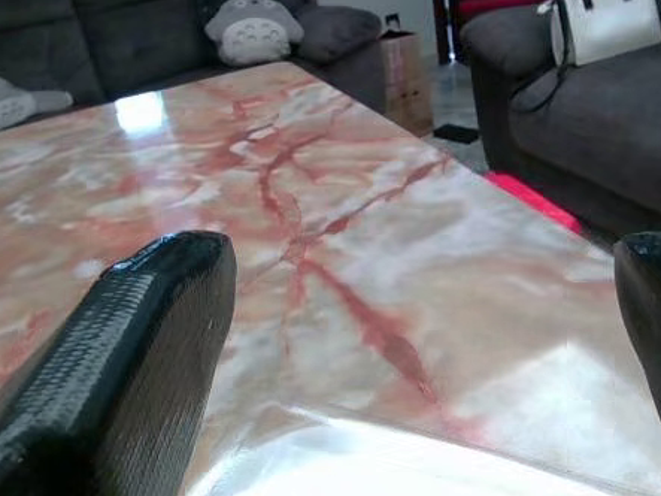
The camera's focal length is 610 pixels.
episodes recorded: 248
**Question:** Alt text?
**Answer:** A gripper's dark fingers reach over a glossy marbled table in a room with dark sofas.

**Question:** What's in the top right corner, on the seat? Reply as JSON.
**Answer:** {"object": "white handbag"}

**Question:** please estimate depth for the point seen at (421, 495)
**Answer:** 22.9 cm

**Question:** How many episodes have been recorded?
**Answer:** 248 episodes have been recorded.

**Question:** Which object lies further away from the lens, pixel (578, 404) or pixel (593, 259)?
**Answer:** pixel (593, 259)

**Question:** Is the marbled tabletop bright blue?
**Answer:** No, the marbled tabletop is beige and white with reddish veins.

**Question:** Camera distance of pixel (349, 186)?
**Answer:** 47.2 cm

